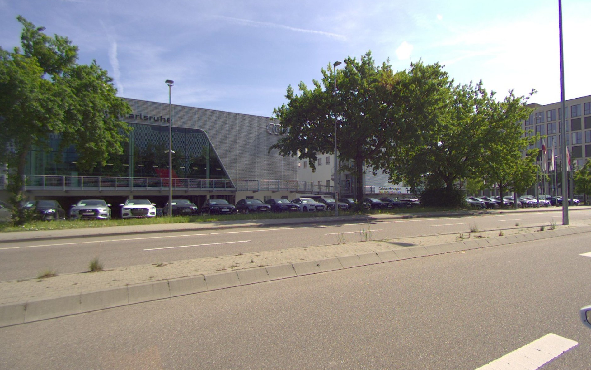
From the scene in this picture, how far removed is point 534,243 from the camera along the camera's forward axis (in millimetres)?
8241

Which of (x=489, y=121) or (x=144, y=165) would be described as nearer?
(x=489, y=121)

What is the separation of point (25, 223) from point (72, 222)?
1.67m

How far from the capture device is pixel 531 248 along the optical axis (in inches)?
294

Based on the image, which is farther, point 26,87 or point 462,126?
point 462,126

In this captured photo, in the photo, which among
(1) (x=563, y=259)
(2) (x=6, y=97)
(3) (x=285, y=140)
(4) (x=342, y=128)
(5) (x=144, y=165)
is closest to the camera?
(1) (x=563, y=259)

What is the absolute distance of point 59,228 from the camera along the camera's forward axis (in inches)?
517

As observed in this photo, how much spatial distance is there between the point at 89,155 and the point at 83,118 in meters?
2.02

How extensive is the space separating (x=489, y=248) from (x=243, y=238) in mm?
6755

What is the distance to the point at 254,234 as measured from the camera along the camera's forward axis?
11.1m

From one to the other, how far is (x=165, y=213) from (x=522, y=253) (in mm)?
17758

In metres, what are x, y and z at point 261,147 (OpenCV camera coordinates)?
(-4.36, -4.62, 39.93)

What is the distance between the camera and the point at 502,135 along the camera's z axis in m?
25.1

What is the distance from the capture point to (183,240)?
978 cm

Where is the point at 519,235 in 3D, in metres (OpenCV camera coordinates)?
(6.70, 1.44, 9.11)

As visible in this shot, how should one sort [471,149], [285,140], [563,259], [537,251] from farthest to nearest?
[471,149] → [285,140] → [537,251] → [563,259]

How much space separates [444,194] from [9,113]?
104 ft

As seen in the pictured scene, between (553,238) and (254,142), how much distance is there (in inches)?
1332

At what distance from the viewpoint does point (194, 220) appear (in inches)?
628

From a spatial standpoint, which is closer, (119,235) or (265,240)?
(265,240)

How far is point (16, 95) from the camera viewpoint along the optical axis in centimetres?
1123

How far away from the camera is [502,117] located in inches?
1000

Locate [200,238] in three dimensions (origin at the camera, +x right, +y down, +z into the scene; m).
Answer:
(-3.10, 1.69, 10.01)
